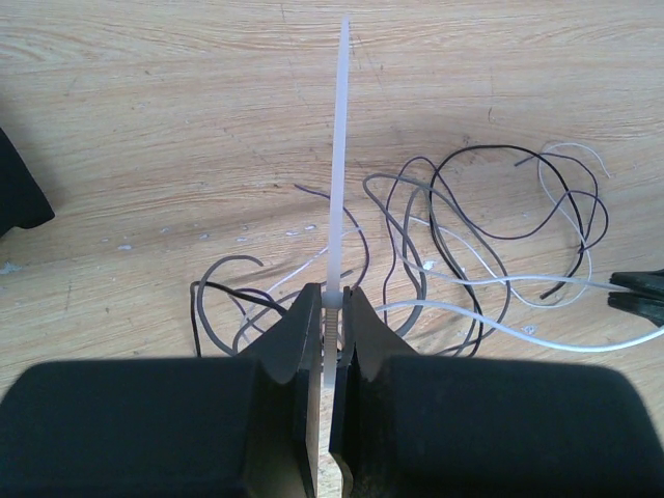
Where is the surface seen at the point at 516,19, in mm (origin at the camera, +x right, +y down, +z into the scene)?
(196, -245, 427)

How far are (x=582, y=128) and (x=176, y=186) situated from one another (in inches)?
16.30

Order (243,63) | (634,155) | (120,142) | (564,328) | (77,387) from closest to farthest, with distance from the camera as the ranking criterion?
(77,387), (120,142), (243,63), (564,328), (634,155)

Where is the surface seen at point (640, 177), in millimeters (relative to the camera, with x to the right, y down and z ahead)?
(343, -80, 446)

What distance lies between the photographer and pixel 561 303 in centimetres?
38.4

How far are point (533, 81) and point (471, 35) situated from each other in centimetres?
8.3

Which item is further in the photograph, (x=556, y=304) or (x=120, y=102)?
(x=556, y=304)

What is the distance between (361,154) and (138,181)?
17.5cm

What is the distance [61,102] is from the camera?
27.7 centimetres

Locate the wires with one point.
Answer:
(488, 239)

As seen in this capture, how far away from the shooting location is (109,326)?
10.38 inches

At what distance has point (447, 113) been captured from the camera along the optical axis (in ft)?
1.242

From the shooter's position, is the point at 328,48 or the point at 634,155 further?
the point at 634,155

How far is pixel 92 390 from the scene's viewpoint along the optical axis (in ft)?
0.108

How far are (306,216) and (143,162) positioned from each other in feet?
0.406

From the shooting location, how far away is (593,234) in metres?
0.411

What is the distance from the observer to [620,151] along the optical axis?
0.443 m

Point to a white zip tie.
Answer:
(337, 156)

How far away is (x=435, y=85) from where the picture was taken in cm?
37.9
